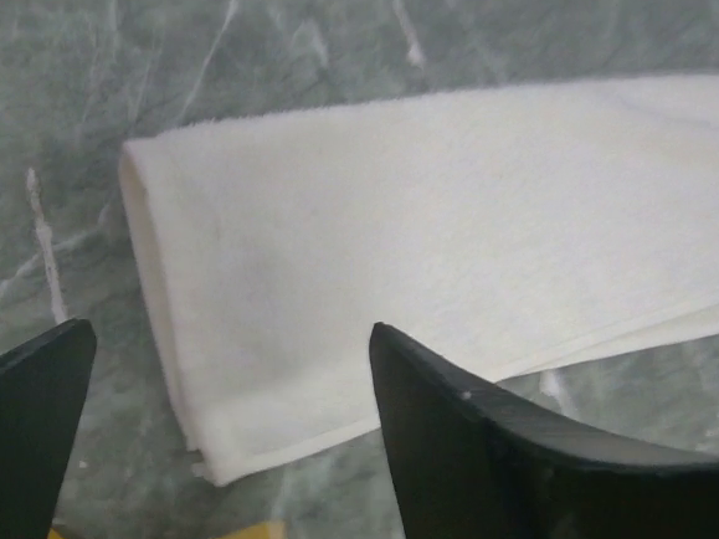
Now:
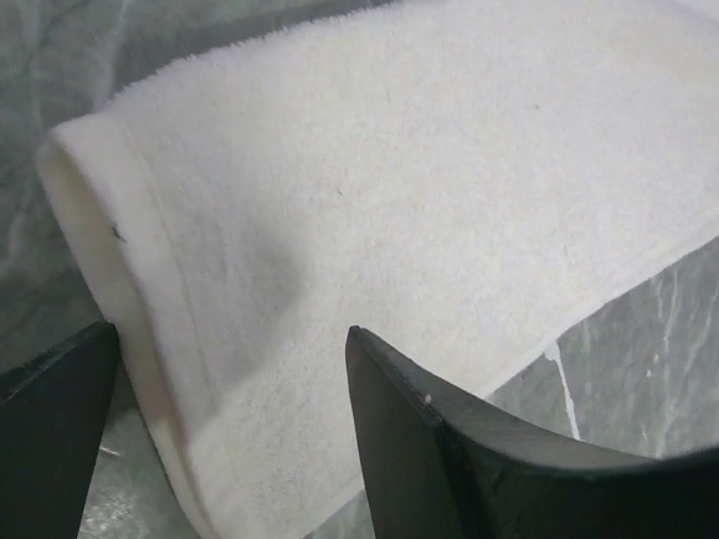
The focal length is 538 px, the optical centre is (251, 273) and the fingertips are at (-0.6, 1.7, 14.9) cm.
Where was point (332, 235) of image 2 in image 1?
[319, 244]
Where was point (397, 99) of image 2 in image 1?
[380, 160]
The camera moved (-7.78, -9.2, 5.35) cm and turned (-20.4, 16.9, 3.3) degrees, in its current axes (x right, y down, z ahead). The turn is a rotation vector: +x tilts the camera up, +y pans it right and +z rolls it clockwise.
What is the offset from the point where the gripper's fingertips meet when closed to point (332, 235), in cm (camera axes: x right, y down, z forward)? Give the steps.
In image 1: (319, 244)
Lens distortion: small
Without the rotation = (319, 244) rotated by (20.4, -16.9, -3.3) degrees = (148, 37)
Disparity in y = 37 - 235 = -198 px
Pixels from centre = 37 - 273 = -236 px
Depth = (focal length * move down - pixels from centre * move ahead) / disparity = (538 * (-9.2) - (-236) * 5.35) / (-198) = (-4949.6 - (-1262.6)) / (-198) = -3687 / (-198) = 18.6 cm
Right of the camera = (x - centre x) * depth / focal length = (332 - 251) * 18.6 / 538 = 2.8 cm
Down from the camera = (y - centre y) * depth / focal length = (235 - 273) * 18.6 / 538 = -1.3 cm
From the fingertips = (right, down, depth) - fingertips = (2.8, -1.3, 18.6) - (-0.6, 1.7, 14.9) = (3.4, -3.0, 3.7) cm
If I closed now, would that point be between the fingertips? no
